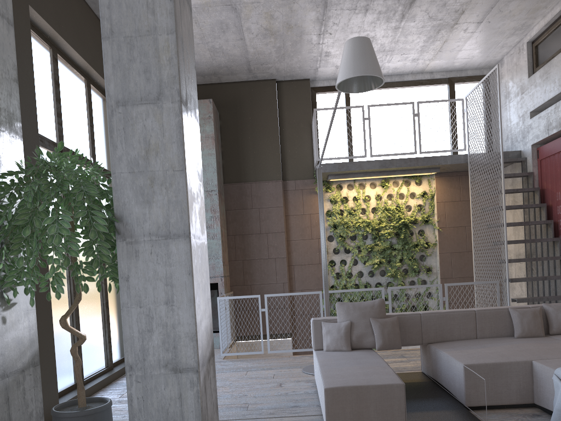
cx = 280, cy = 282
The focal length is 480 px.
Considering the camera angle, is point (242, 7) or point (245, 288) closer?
point (242, 7)

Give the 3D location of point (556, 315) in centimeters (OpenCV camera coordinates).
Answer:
(307, 36, 533)

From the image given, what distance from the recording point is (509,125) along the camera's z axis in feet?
29.5

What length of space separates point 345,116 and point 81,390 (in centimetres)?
828

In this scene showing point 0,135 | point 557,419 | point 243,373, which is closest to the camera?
point 0,135

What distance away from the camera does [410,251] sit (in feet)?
31.8

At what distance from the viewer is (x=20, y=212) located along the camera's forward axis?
2.45 meters

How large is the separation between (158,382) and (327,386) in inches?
67.0

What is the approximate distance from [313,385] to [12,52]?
4289 mm

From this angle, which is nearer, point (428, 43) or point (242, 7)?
point (242, 7)

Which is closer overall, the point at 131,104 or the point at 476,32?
the point at 131,104

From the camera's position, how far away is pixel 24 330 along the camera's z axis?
117 inches

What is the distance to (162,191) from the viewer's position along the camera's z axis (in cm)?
258

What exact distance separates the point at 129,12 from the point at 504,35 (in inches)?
306

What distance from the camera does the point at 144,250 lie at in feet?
8.50

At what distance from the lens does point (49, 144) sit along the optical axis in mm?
5528

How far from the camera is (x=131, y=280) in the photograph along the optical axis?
2.60 metres

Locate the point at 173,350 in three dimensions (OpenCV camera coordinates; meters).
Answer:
(-0.58, 0.37, 2.60)

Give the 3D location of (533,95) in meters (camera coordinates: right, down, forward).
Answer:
(4.26, -3.17, 8.10)

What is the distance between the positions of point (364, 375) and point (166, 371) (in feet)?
6.80

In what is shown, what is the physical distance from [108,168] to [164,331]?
5.63m

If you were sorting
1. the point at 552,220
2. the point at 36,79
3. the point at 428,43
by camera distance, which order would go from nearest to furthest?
the point at 36,79 < the point at 552,220 < the point at 428,43

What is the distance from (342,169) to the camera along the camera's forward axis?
871cm
